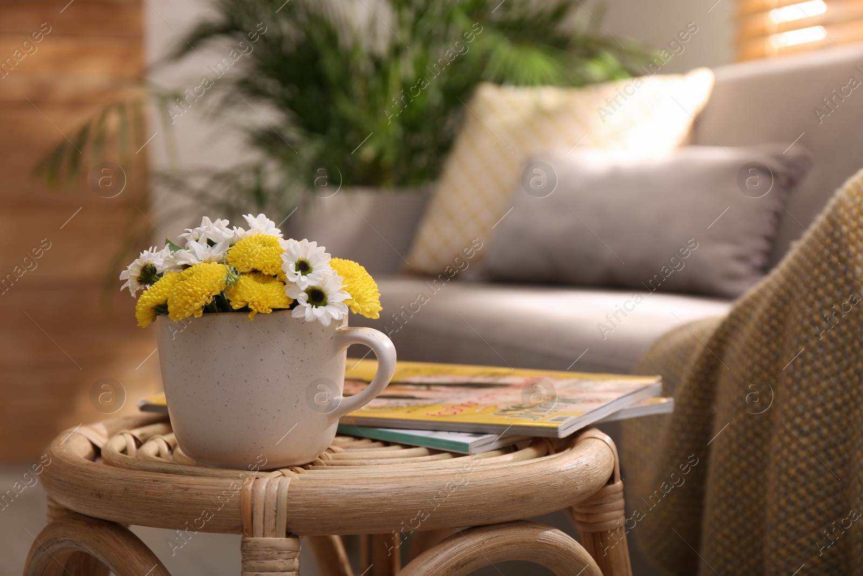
Work out how far the spot at pixel [256, 48] is from the camera's viewpoint.
Answer:
About 6.5 feet
Which is farther away in this picture, the yellow striped pillow at [536, 133] or the gray throw pillow at [647, 219]?
Answer:
The yellow striped pillow
Find which of the spot at pixel [495, 329] and the flower bouquet in mug at [254, 341] lies farther from the camera.
Answer:
The spot at pixel [495, 329]
What's the depth of the spot at pixel [515, 144] in this frame?
Answer:
About 5.5 feet
the depth at the spot at pixel [48, 105]?
Answer:
About 6.8 feet
I'm wondering how far the spot at pixel [256, 48] is from the gray throw pillow at [647, 219].
Answer:
About 2.8 feet
